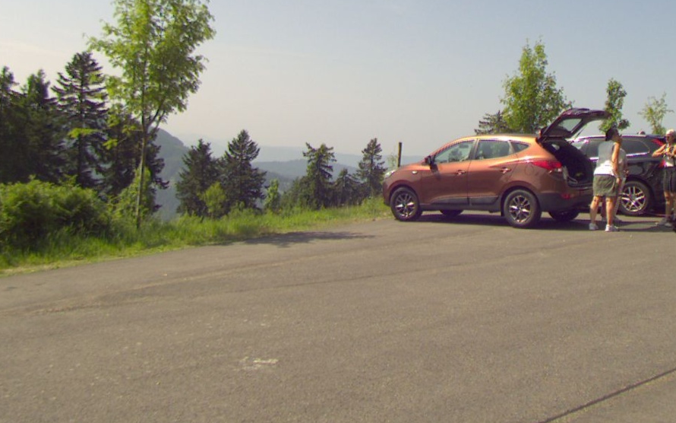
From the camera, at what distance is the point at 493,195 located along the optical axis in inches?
538

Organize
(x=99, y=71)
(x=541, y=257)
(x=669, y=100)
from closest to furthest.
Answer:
(x=541, y=257) < (x=99, y=71) < (x=669, y=100)

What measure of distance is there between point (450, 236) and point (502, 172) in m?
2.23

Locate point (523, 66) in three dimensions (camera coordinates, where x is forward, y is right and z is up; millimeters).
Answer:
(25795, 6506, 4852)

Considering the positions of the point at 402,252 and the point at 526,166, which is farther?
the point at 526,166

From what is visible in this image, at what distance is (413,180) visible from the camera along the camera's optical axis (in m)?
14.9

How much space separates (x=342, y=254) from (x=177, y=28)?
5176 mm

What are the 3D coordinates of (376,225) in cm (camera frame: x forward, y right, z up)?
(1412, 73, -24)

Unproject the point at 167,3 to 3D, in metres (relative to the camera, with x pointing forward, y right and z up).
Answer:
(12.78, -2.93, 3.43)

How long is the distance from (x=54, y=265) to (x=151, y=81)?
12.5 feet

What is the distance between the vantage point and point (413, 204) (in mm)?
15027

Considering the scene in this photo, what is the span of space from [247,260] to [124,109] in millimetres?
4126

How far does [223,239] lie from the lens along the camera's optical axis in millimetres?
12947

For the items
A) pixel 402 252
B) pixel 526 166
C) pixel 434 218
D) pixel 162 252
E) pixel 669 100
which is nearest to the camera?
pixel 402 252

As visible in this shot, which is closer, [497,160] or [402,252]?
[402,252]

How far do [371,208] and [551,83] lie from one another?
11018 mm

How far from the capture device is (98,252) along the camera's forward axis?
11598 mm

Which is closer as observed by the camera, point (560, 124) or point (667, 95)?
point (560, 124)

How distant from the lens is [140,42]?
1227 cm

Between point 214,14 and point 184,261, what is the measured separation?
4.76 metres

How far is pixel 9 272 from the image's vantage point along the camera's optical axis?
9811 mm

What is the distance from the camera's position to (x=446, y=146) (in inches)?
571

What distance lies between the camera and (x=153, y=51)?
12507 millimetres
